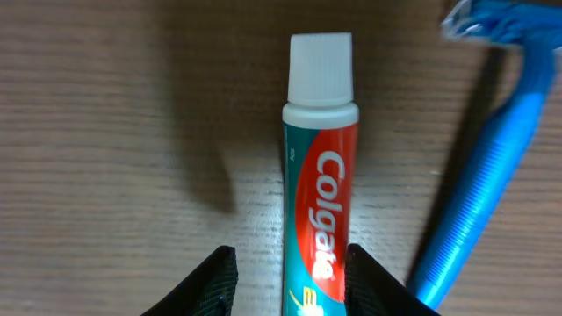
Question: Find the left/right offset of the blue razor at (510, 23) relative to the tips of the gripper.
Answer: Just about 6.3cm to the right.

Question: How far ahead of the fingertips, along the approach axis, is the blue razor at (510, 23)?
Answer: The blue razor at (510, 23): 1.5cm.

